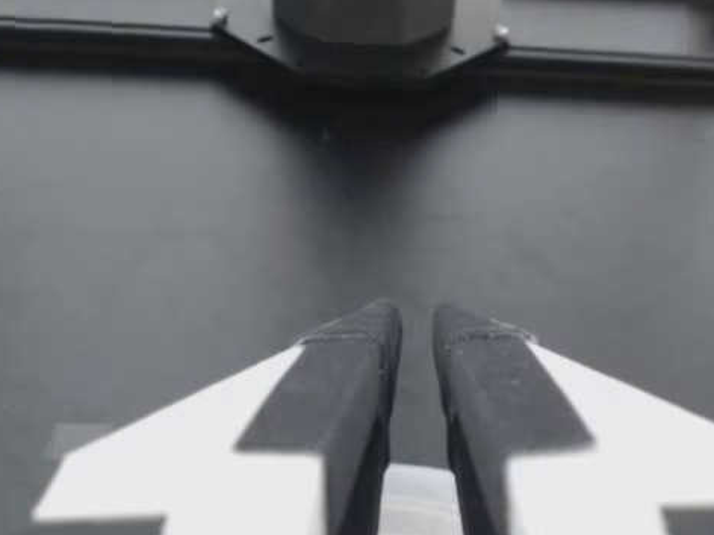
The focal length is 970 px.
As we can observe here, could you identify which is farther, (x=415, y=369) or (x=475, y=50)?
(x=475, y=50)

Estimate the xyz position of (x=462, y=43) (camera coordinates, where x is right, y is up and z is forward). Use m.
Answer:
(0.069, 0.148, 0.632)

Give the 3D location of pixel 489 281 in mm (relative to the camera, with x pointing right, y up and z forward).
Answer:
(68, -7, 491)

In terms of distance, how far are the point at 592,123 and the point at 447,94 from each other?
95 mm

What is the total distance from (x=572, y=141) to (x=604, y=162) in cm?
2.7

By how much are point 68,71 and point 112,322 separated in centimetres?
23.5

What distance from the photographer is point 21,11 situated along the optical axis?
68.7 centimetres

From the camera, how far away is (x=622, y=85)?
64.5 cm

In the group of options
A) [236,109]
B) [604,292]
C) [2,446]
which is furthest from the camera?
[236,109]

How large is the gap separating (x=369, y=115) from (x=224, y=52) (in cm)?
11.2

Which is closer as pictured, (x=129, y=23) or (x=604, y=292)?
(x=604, y=292)

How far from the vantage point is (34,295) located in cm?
47.3

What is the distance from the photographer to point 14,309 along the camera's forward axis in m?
0.47

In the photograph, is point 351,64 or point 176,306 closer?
point 176,306

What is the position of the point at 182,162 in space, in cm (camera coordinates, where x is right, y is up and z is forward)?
(-9.9, 6.0, 55.9)

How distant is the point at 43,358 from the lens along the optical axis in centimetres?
44.3

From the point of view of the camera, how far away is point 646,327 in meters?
0.47

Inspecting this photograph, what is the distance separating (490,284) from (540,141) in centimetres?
14.1

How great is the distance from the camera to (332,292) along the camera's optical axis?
1.579 feet

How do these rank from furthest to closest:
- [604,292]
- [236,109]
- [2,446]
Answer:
[236,109] > [604,292] > [2,446]

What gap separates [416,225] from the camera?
0.52 metres

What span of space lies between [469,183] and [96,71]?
25.5 centimetres

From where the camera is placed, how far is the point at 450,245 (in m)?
0.51
